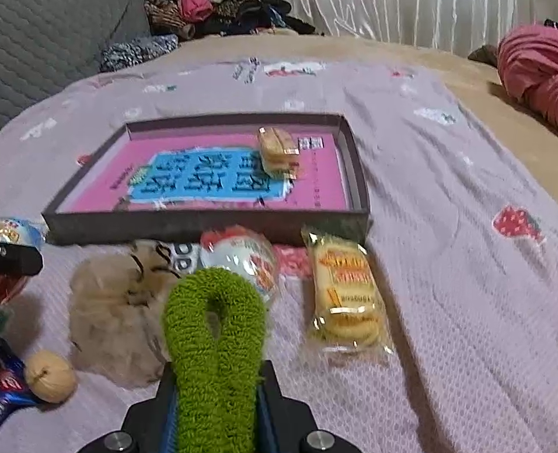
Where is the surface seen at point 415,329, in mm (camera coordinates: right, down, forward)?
(89, 62, 211)

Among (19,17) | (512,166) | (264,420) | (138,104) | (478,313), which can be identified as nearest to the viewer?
(264,420)

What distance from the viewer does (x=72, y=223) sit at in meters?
0.297

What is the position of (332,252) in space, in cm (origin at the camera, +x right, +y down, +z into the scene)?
(3.6, 1.7, 24.2)

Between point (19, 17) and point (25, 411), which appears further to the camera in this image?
point (19, 17)

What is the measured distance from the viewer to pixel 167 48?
129.5 centimetres

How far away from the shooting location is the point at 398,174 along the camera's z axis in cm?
38.6

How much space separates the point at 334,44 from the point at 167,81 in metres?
0.780

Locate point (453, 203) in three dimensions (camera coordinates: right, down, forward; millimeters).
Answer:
(181, -29, 341)

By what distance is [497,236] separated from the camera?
292mm

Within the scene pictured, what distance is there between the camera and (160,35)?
1.588 meters

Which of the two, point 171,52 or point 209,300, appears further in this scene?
point 171,52

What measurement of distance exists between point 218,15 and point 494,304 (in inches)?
73.59

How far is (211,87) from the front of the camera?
0.663 meters

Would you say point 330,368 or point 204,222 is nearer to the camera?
point 330,368

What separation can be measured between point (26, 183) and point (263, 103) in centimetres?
37.7

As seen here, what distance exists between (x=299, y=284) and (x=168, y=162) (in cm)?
25.6

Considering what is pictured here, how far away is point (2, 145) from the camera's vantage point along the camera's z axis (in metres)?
0.533

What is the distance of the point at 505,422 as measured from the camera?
0.151m

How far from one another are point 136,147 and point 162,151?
1.93 inches

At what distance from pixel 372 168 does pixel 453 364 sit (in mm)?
249

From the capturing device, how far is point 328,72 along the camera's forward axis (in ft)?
2.489

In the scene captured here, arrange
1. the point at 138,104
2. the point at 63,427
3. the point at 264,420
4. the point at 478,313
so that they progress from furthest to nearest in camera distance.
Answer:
the point at 138,104, the point at 478,313, the point at 63,427, the point at 264,420
